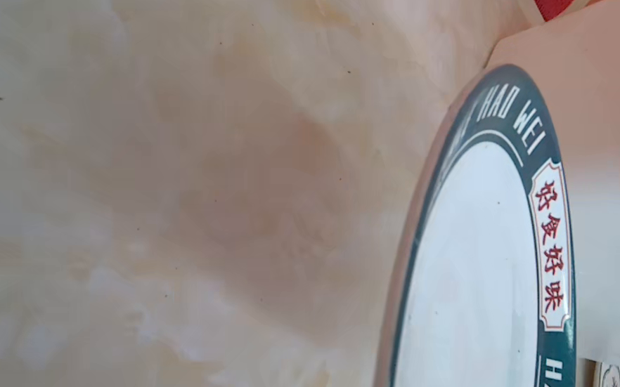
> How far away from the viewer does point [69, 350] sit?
Point [69, 350] sits about 19.3 centimetres away.
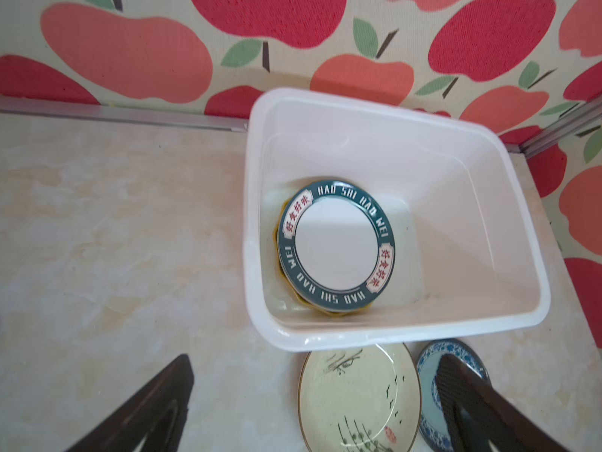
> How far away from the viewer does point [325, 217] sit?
Point [325, 217] sits about 41.8 centimetres away.
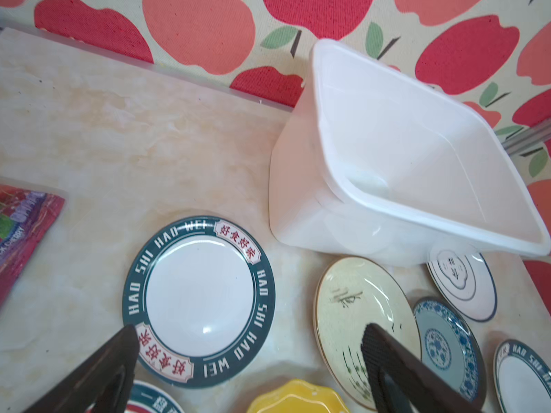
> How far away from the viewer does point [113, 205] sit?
Point [113, 205] sits about 27.8 centimetres away.
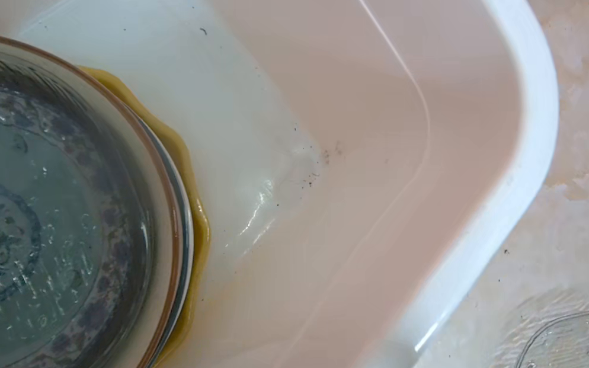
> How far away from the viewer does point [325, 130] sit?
Point [325, 130] sits about 26.4 centimetres away.
